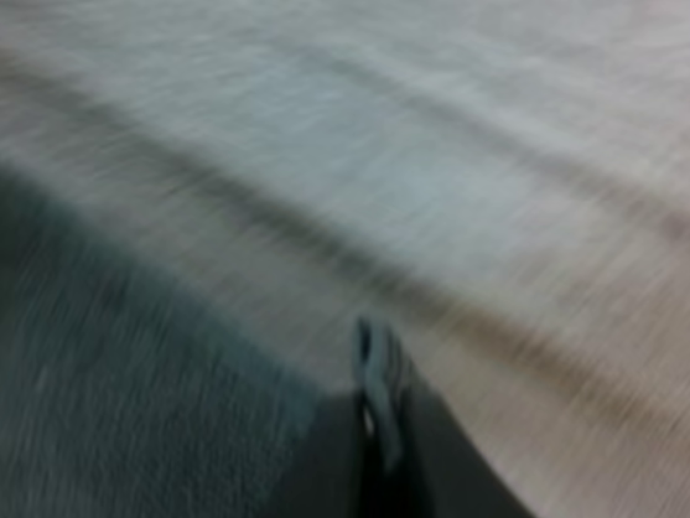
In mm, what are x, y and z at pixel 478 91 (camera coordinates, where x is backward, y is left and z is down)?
(-334, -59, -74)

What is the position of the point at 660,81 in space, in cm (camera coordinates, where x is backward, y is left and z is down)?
(-32.0, -13.2, -7.4)

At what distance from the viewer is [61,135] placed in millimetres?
366

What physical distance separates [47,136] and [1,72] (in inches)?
1.66

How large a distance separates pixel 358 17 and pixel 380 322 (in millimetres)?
139

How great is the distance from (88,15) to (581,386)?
0.29 m

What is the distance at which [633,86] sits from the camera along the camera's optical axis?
0.32 metres

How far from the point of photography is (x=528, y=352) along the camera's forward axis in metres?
0.32

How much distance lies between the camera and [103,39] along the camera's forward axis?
368mm

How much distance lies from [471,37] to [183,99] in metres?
0.14

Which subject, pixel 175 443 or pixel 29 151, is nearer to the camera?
pixel 175 443

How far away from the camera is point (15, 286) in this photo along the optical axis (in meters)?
0.32

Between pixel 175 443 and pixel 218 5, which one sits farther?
pixel 218 5

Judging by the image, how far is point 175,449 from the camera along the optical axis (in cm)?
29.1

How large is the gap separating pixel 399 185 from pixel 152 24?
14.3cm

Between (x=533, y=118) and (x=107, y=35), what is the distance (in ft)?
0.67

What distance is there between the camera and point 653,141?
0.32m

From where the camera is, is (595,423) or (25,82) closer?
(595,423)

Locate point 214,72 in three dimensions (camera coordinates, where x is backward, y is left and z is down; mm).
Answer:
(-356, 61, -87)

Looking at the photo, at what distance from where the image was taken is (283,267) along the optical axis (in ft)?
1.12

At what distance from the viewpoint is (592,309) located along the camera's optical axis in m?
0.32
